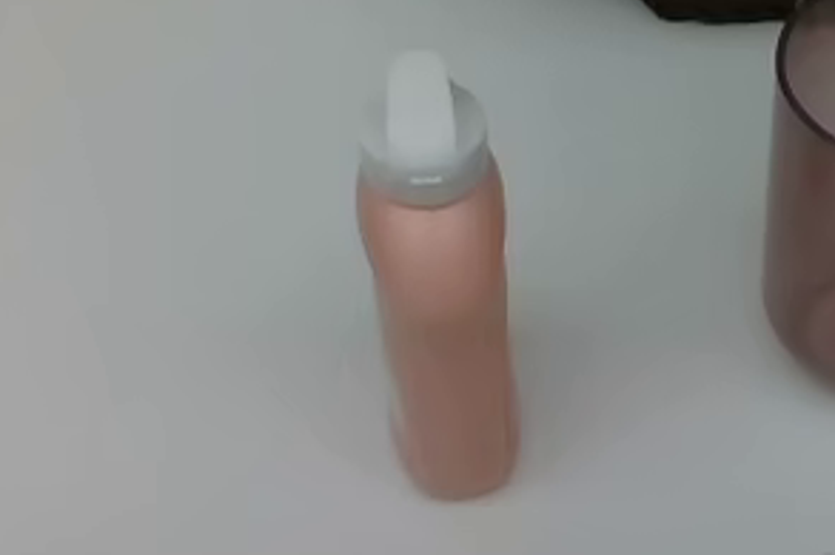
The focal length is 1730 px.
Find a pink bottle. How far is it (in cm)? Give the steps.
Position in the image: (431, 192)
Opposite edges: (378, 279), (506, 271)
Size in the image = sqrt((506 - 378)^2 + (279 - 271)^2) = 128 px
Real size ≈ 2.9 cm
Depth = focal length * real size / size in the image = 1730 * 2.9 / 128 = 39.2 cm
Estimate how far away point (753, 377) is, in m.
0.47
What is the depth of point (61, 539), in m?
0.43
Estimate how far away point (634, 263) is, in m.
0.49
